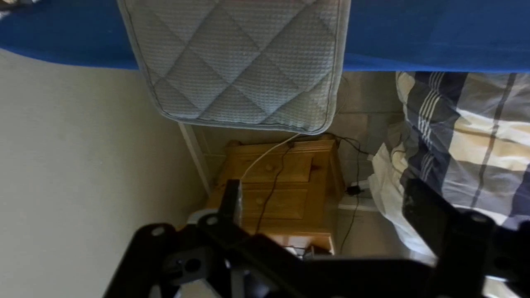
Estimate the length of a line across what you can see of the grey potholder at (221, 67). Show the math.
True size ≈ 20.0 cm
Opposite edges: (140, 67), (341, 67)
Size in pixels = 341 − 140 = 201 px
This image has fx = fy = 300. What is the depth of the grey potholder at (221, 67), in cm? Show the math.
Depth = focal length × true size / size in pixels = 300 × 20.0 / 201 = 29.9 cm
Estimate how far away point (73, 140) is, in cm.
101.2
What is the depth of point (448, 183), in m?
0.913
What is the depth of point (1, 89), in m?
0.792
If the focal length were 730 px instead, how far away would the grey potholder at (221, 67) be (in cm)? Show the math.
Depth = focal length × true size / size in pixels = 730 × 20.0 / 201 = 72.6 cm
